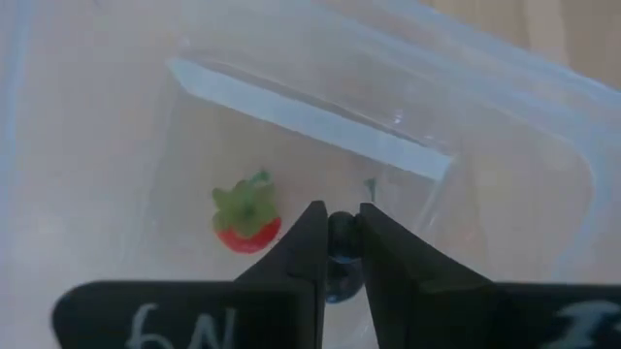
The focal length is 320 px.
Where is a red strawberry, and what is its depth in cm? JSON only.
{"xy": [246, 210], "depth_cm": 14.2}
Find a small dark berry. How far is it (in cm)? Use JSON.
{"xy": [341, 233], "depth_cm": 10.1}
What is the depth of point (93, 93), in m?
0.137
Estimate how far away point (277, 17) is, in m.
0.128
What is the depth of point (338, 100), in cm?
13.5
